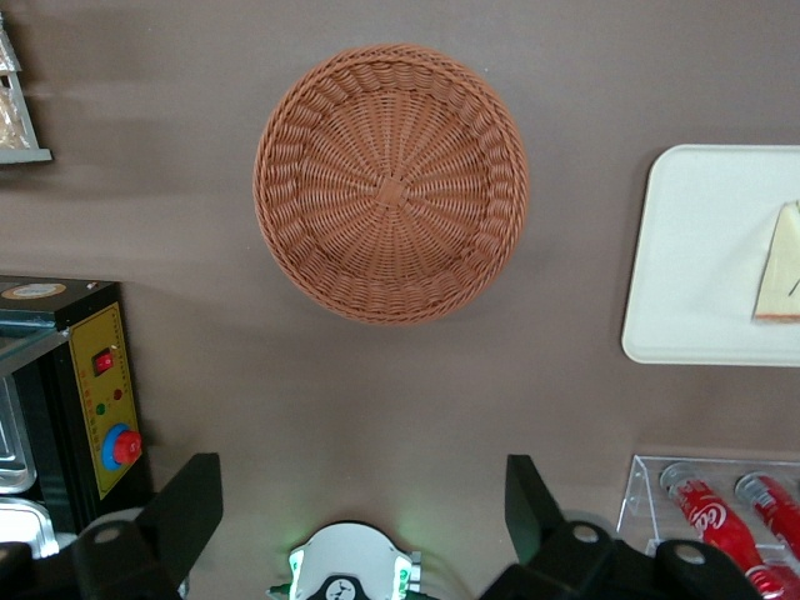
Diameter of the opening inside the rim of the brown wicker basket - 27.3 centimeters
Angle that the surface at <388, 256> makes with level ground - 1 deg
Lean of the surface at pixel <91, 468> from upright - 11 deg
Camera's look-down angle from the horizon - 72 deg
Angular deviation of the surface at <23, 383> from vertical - 80 deg
